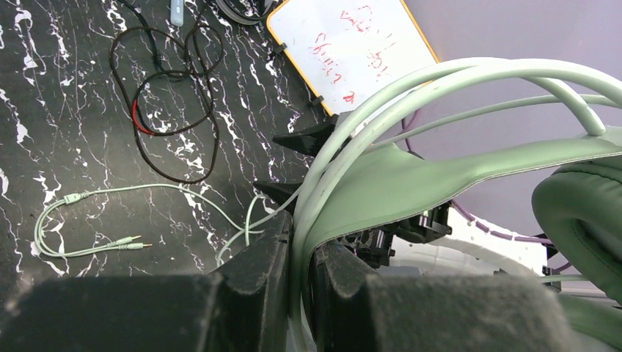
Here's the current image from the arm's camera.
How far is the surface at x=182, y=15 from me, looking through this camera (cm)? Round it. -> Approx. 63 centimetres
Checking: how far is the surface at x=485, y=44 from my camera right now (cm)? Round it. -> Approx. 68 centimetres
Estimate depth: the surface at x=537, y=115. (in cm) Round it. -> Approx. 65 centimetres
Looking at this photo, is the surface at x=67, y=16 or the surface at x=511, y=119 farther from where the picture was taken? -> The surface at x=511, y=119
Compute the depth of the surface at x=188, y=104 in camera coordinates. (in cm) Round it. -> Approx. 60 centimetres
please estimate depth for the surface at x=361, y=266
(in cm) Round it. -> Approx. 8 centimetres
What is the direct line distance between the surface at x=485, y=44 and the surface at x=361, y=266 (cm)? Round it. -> Approx. 77 centimetres
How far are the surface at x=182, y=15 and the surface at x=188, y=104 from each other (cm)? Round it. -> Approx. 19 centimetres
